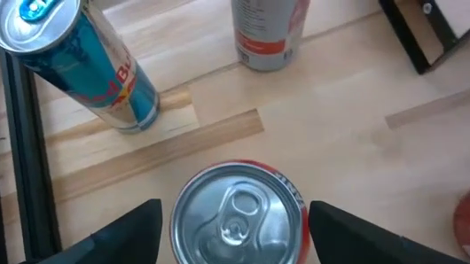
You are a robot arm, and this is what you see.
| the white can at x=268, y=32 side relative to gripper (left/right) | right |
| the blue-and-silver can at x=75, y=61 fingertip range | 4.7 in |
| the red can at x=239, y=228 offset above or below gripper aim (wrist camera) | down by 0.5 in |
| the red can at x=239, y=228 distance along gripper axis | 0.3 in |
| gripper-frame up/down to the white can at x=268, y=32 | up by 2.9 in |
